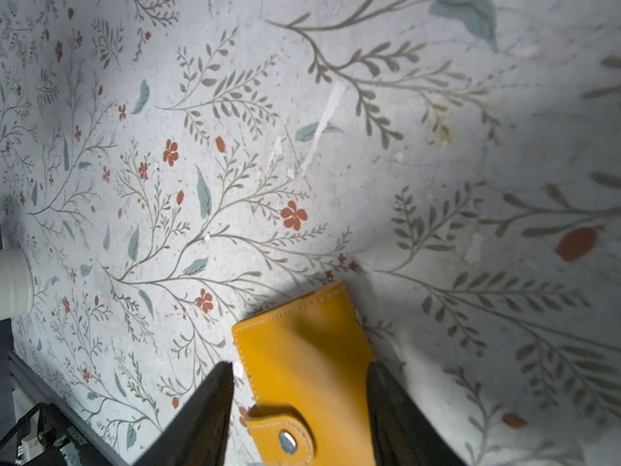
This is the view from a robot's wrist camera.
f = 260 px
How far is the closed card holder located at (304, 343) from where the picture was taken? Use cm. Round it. 11 centimetres.
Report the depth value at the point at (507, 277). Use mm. 91 millimetres.
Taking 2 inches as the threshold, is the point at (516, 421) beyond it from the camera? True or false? True.
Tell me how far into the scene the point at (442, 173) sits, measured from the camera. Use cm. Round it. 10 centimetres.
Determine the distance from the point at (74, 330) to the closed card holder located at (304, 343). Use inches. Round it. 13 inches.
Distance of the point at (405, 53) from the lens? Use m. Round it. 0.10 metres.
